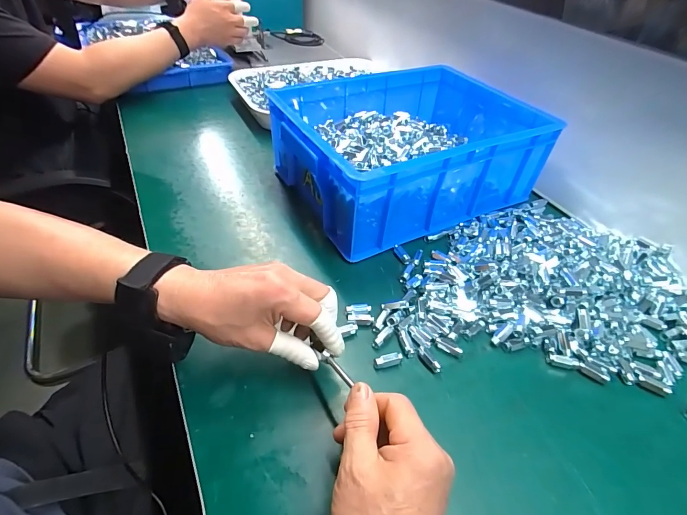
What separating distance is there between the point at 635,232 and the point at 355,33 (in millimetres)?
881

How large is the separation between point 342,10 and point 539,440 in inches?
43.07

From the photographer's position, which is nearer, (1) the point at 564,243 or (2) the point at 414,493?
(2) the point at 414,493

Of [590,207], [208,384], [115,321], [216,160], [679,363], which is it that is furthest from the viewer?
[115,321]

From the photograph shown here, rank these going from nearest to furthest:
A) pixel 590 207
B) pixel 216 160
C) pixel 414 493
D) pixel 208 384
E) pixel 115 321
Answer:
1. pixel 414 493
2. pixel 208 384
3. pixel 590 207
4. pixel 216 160
5. pixel 115 321

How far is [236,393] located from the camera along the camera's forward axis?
0.346 m

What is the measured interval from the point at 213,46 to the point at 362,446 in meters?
0.938

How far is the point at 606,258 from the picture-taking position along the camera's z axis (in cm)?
46.3

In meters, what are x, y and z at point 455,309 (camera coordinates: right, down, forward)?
(0.122, 0.057, 0.413)

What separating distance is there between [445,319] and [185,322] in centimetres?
25.8

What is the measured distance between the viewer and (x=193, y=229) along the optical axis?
0.506 m

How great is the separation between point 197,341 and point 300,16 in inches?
45.42

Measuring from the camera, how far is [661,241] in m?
0.474

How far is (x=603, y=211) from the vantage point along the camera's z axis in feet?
1.746

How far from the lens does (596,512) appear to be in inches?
11.60

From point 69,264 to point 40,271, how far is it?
24 millimetres

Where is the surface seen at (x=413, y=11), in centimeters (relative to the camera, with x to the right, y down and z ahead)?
(14.6, -51.7, 79.5)

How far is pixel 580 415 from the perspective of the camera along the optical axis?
352mm

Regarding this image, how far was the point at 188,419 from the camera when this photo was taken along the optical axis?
32.7 centimetres

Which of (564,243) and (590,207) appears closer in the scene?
(564,243)

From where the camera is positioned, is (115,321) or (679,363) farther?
(115,321)

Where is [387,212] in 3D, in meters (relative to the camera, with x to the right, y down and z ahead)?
(0.053, -0.054, 0.455)

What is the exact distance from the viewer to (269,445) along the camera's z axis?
1.038ft
